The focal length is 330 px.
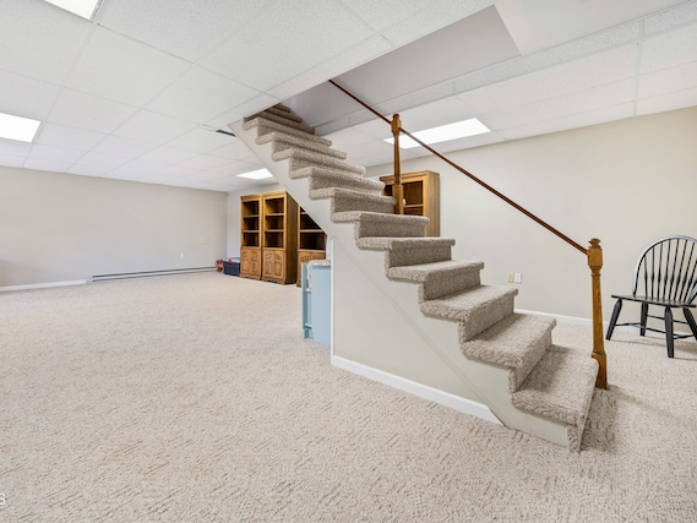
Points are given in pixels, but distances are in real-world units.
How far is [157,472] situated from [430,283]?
1.66m

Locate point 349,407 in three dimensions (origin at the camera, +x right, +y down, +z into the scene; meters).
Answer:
(0.00, 0.85, 1.91)

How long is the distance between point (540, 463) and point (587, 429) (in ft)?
1.62

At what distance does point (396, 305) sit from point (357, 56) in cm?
175

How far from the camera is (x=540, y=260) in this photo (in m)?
4.13

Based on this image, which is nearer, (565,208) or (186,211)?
(565,208)

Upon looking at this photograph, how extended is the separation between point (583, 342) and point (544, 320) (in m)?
1.10

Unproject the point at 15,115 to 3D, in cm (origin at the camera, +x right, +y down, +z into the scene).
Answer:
(-345, -151, 320)

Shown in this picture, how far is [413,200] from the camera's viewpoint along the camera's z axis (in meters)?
5.49

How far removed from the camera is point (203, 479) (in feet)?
4.26

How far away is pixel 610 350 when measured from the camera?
2.97 meters

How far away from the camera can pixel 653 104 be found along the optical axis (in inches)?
126

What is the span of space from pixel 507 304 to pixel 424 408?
1.05 meters

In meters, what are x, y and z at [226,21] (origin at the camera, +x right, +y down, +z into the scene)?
(-0.73, -1.42, 1.89)

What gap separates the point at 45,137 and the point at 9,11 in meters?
2.92

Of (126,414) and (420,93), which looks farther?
(420,93)

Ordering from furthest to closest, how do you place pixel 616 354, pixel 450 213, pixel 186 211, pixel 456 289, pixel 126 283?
pixel 186 211 → pixel 126 283 → pixel 450 213 → pixel 616 354 → pixel 456 289

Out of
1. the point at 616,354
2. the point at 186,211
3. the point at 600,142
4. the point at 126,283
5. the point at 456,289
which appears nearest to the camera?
the point at 456,289

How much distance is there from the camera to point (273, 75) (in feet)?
8.14

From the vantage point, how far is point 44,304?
14.9 ft

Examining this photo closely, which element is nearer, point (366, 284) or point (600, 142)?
point (366, 284)

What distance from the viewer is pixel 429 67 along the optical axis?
3.02 meters

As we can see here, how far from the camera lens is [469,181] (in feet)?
15.1
